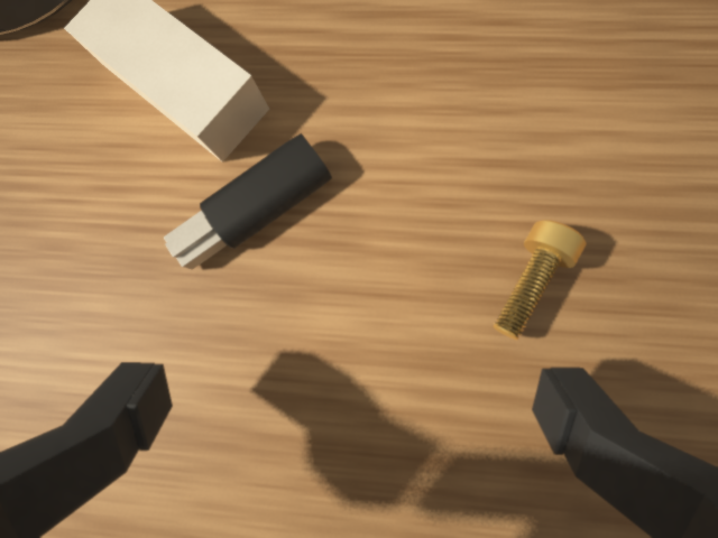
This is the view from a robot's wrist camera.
the point at column 411, row 54 or the bolt at column 546, row 254 in front = The bolt at column 546, row 254
the plug at column 249, row 202 camera range = 132 mm
the plug at column 249, row 202–the point at column 411, row 54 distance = 75 mm
the point at column 714, row 197 depth estimate = 132 mm
depth at the block at column 172, row 70 = 133 mm
